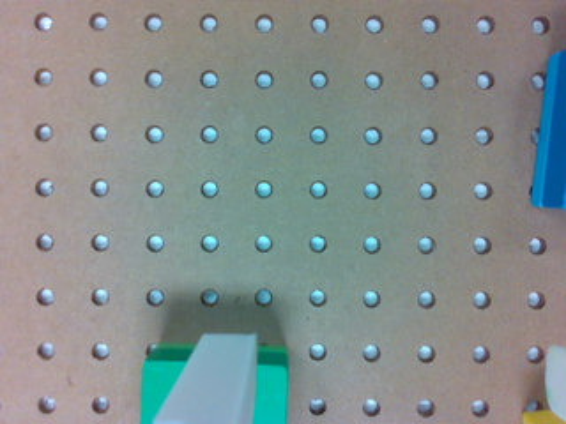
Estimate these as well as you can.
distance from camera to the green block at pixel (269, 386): 22.4 cm
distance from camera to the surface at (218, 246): 25.3 cm
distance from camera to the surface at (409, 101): 25.1 cm
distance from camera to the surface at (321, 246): 25.5 cm
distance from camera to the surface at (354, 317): 25.4 cm
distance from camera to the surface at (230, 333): 25.5 cm
